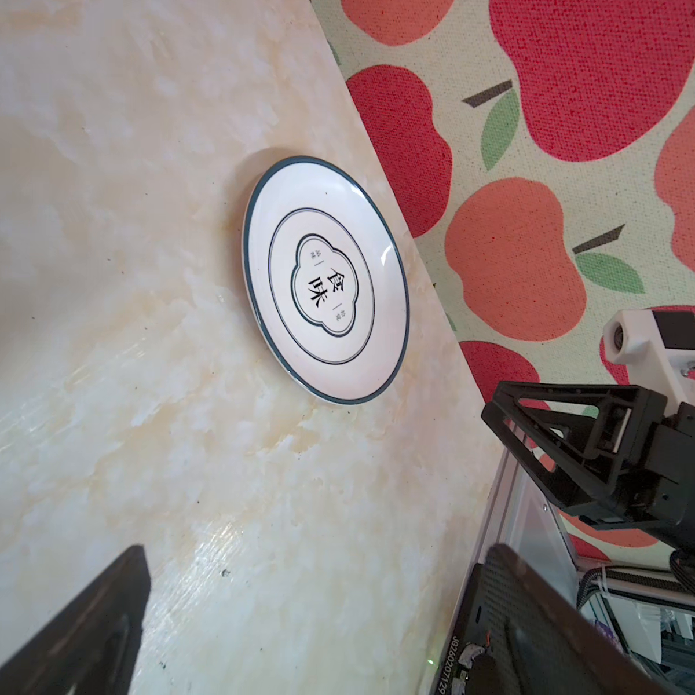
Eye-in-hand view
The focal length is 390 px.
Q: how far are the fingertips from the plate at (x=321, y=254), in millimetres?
243mm.
